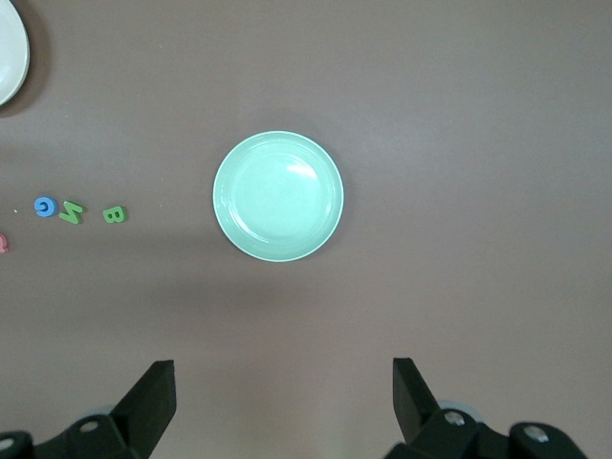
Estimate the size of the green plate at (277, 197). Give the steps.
Real span ≈ 19.9 cm
Edge pixels: (212, 196), (343, 196)
Span in the image = 343 - 212 = 131 px
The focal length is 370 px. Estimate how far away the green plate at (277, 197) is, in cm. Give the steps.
Distance = focal length · real span / span in the image = 370 · 19.9 / 131 = 56.2 cm
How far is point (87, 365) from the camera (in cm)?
62.6
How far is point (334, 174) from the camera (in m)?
0.56
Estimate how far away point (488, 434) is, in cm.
10.3
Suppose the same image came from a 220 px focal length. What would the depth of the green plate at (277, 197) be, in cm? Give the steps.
Distance = focal length · real span / span in the image = 220 · 19.9 / 131 = 33.4 cm
